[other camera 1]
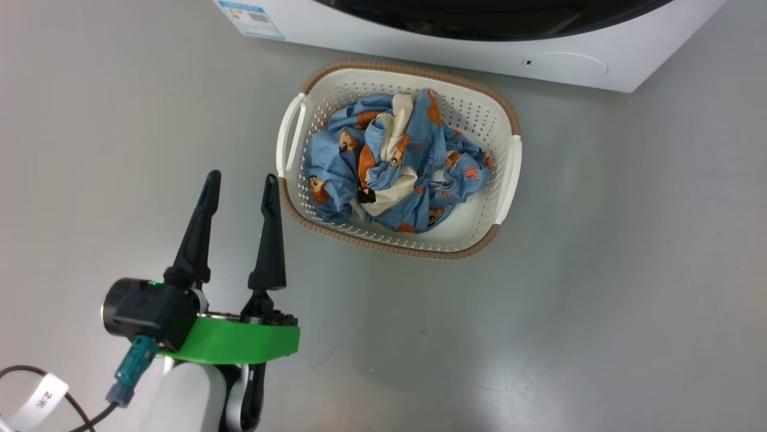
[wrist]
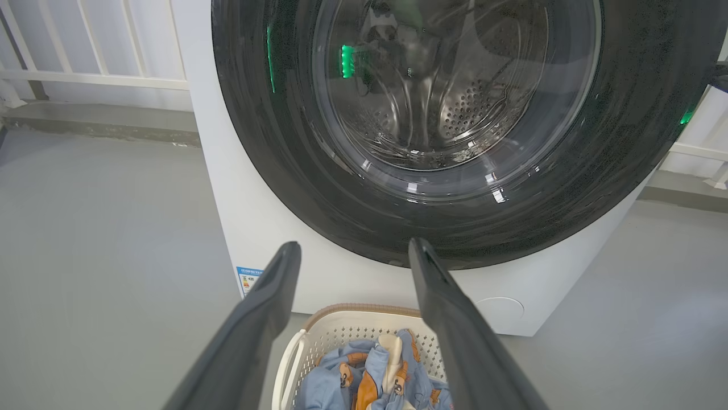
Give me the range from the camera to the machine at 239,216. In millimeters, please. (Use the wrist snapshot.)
414 mm
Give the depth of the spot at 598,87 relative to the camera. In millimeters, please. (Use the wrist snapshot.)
263 mm
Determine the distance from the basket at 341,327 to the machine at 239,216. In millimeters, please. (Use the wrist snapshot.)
229 mm
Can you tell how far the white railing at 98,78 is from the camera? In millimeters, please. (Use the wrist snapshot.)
1101 mm
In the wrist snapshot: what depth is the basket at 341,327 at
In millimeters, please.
440 mm
